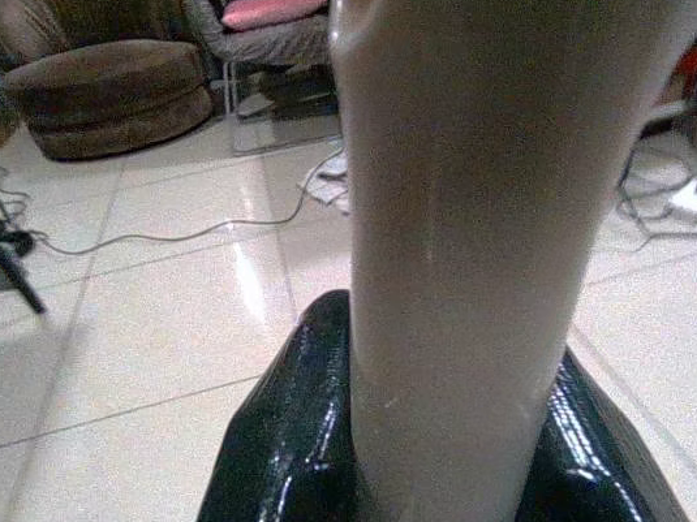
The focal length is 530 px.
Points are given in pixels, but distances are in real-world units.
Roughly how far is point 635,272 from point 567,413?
1150 mm

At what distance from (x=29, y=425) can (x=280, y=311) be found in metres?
0.507

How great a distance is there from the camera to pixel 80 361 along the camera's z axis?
44.25 inches

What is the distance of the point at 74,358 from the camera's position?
3.706ft

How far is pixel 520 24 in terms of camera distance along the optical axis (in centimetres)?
5.2

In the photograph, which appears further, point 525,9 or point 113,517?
point 113,517

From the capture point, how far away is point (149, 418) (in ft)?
3.215

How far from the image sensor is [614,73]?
0.056m

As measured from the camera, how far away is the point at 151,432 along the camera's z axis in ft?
3.127

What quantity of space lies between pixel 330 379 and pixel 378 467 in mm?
11

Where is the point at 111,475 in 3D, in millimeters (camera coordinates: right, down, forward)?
(-394, 358, 900)

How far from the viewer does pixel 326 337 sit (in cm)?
6.8

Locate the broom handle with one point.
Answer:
[460,247]

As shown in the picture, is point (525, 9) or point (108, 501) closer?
point (525, 9)

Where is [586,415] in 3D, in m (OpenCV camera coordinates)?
(0.028, 0.018, 0.060)

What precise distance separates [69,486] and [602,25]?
105.4cm

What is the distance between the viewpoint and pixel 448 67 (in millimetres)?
55

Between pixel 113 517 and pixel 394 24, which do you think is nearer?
pixel 394 24
